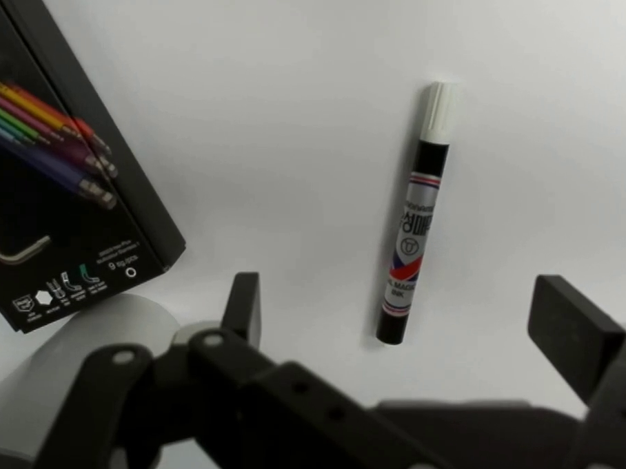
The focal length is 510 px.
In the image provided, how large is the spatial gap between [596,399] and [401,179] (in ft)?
0.605

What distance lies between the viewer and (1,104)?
0.223m

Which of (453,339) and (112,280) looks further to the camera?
(453,339)

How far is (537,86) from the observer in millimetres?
247

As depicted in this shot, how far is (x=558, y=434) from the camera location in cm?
8.9

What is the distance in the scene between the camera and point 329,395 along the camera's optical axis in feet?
0.296

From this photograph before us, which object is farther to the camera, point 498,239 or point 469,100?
point 498,239

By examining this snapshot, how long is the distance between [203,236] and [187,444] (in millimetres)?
150

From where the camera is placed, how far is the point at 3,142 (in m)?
0.229

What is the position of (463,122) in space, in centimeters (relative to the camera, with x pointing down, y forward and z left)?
(-5.6, 25.4, -7.5)

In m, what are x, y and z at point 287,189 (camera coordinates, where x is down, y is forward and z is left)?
(-0.024, 0.269, 0.014)

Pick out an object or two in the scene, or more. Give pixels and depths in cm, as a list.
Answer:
- mug (46, 374): 21.9 cm

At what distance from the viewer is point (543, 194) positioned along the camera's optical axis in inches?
10.51

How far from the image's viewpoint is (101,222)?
242mm

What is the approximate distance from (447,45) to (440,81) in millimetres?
16

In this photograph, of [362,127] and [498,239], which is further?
[498,239]

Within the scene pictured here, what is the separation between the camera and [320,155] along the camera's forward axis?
26.2cm
